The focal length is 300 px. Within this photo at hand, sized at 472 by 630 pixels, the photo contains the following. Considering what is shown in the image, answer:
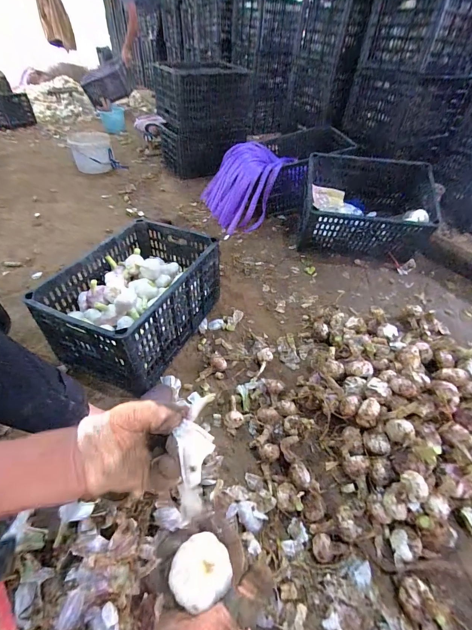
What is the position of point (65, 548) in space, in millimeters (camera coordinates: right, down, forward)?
(-281, 386, 489)

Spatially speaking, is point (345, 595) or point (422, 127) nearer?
point (345, 595)

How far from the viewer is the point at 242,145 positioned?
137.7 cm

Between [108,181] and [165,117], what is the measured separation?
510 mm

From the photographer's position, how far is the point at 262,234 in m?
1.311

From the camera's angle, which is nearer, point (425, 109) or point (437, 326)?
point (437, 326)

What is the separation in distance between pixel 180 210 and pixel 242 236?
1.415 ft

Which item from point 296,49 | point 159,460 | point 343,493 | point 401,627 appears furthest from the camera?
point 296,49

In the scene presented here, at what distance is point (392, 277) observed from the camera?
3.653ft

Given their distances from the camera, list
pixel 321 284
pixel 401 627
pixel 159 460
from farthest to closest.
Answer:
pixel 321 284 → pixel 401 627 → pixel 159 460

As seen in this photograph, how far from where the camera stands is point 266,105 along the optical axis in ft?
6.634

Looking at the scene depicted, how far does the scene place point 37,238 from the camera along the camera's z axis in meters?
1.313

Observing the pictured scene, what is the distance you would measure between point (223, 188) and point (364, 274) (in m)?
0.763

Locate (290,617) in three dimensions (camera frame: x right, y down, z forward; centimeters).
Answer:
(8.6, 47.7, 47.0)

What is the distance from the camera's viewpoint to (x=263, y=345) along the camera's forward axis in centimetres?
85.3

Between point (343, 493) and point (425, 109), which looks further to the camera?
point (425, 109)

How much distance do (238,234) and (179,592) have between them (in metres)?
1.220

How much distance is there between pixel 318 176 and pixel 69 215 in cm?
117.8

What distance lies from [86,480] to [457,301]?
1.242m

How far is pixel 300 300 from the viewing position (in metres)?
1.020

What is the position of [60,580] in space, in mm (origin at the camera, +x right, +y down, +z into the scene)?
(-276, 417, 465)

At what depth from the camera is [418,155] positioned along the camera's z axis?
1431mm

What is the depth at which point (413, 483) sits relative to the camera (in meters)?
0.523
